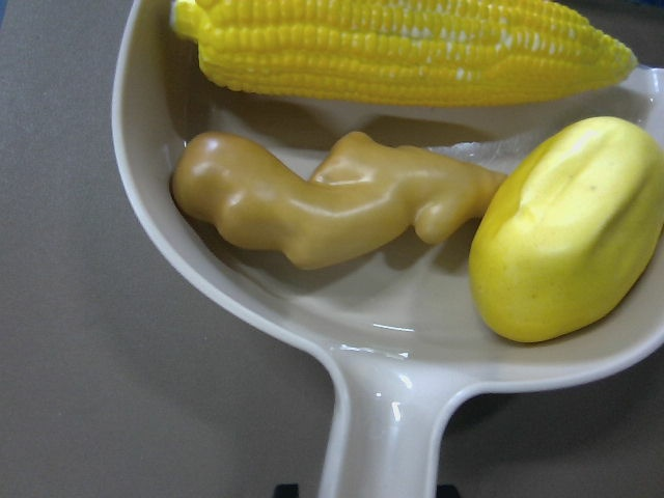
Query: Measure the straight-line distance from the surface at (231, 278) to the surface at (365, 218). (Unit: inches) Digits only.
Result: 2.3
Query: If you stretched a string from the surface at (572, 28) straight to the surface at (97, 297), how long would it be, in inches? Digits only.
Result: 8.4
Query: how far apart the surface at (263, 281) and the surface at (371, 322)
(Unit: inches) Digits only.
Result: 1.9
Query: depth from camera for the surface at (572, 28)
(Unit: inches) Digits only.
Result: 7.2
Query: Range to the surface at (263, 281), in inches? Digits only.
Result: 7.8
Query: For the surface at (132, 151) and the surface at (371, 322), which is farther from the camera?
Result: surface at (371, 322)
